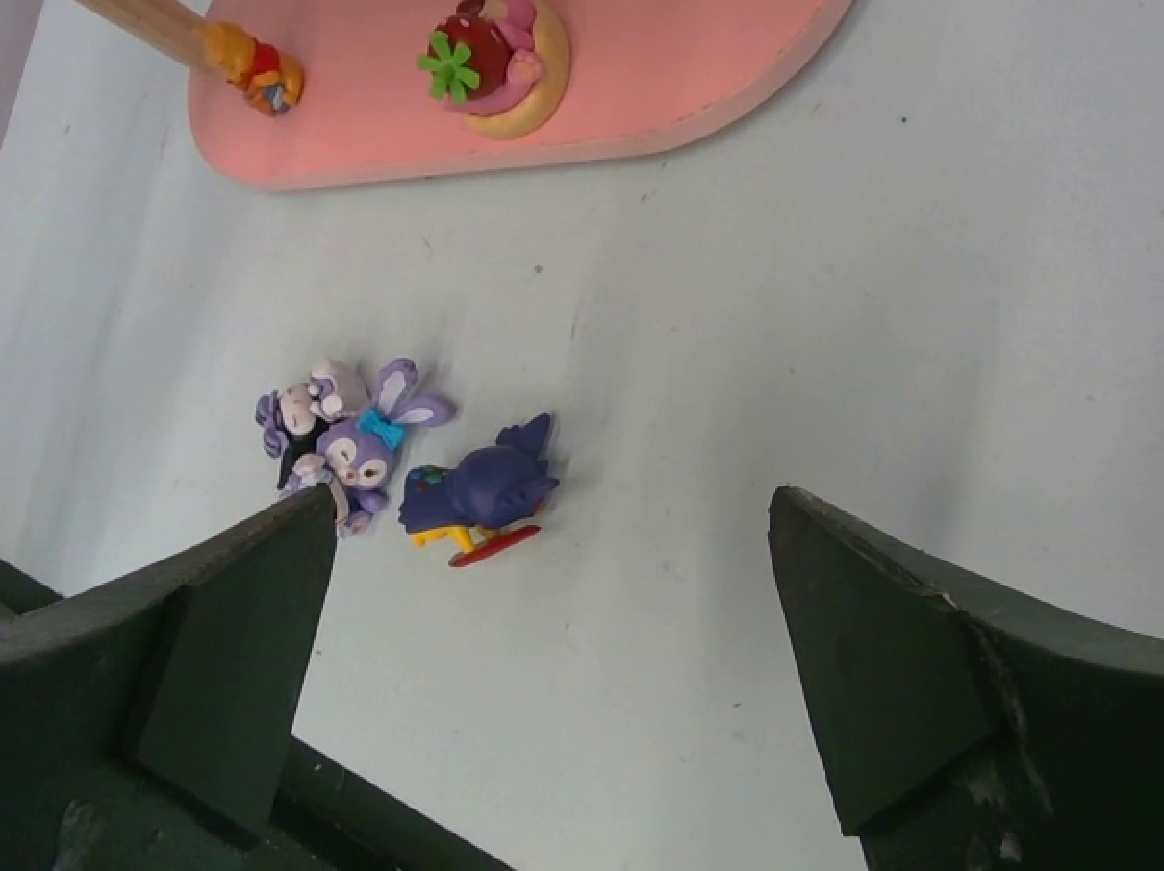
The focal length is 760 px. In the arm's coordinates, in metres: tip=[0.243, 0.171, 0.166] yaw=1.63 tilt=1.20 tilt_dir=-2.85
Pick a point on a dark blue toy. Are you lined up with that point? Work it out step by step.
Dark blue toy: pixel (499, 485)
Spot straight below the gripper: (762, 546)
Offset right in the image ≈ -0.093 m
Offset up in the image ≈ 0.025 m
Image right, in the arm's axes = (cos(yaw), sin(yaw)) = (cos(1.63), sin(1.63)) = (-0.059, 0.998)
Image up, in the arm's axes = (-sin(yaw), cos(yaw)) = (-0.998, -0.059)
Move = offset right · image right + offset up · image up = -0.093 · (-0.059, 0.998) + 0.025 · (-0.998, -0.059) = (-0.019, -0.094) m
Goal = tip + move = (0.243, 0.171) + (-0.019, -0.094) = (0.224, 0.077) m
Distance to move = √((-0.019)² + (-0.094)²) = 0.096 m
Lined up (within 0.02 m)? 0.096 ≥ 0.02, so no
